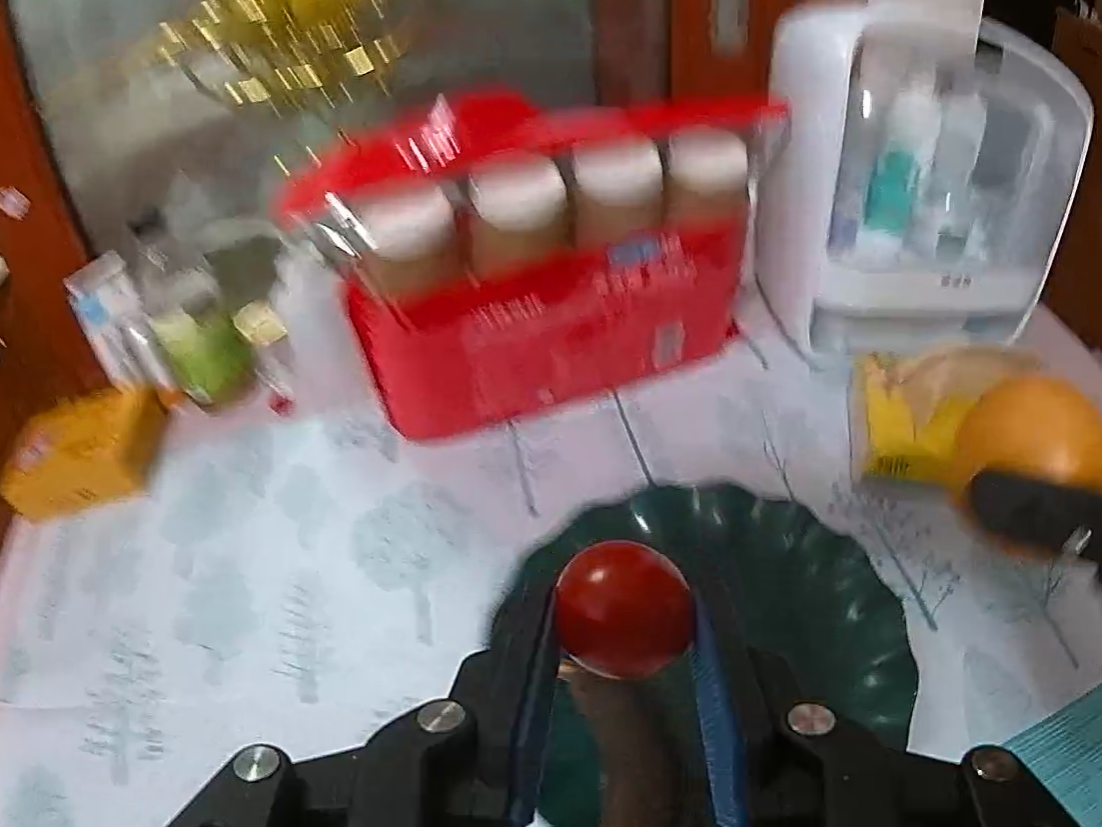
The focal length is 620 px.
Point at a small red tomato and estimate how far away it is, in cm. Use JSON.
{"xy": [624, 608], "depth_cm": 11.1}
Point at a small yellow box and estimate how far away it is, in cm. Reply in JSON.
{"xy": [85, 451], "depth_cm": 39.8}
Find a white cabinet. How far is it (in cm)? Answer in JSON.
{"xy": [929, 191], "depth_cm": 42.8}
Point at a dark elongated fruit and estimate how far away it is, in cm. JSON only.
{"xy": [629, 811], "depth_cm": 24.3}
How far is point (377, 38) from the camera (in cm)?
39.9
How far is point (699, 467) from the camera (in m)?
0.436
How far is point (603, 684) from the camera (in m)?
0.301
